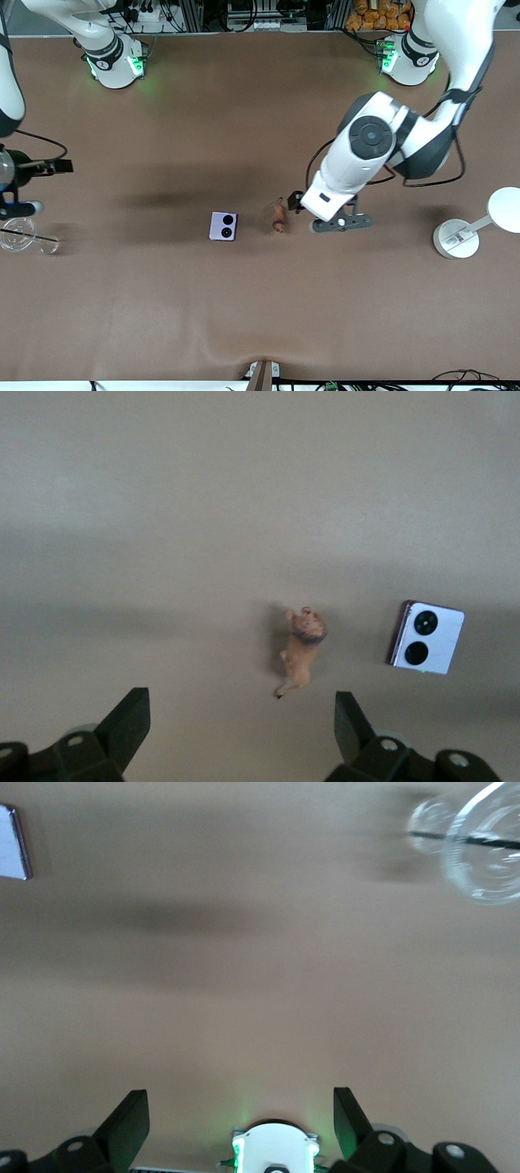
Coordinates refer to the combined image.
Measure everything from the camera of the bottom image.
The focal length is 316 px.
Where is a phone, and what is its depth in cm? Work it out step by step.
Position in the image: (14, 852)
Edges: (15, 809), (15, 878)
Size in pixels = 878 − 809 = 69 px
True size ≈ 8.5 cm
Depth = focal length × true size / size in pixels = 316 × 8.5 / 69 = 38.9 cm
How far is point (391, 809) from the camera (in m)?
0.36
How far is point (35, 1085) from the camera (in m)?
0.66
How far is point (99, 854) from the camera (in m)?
0.40
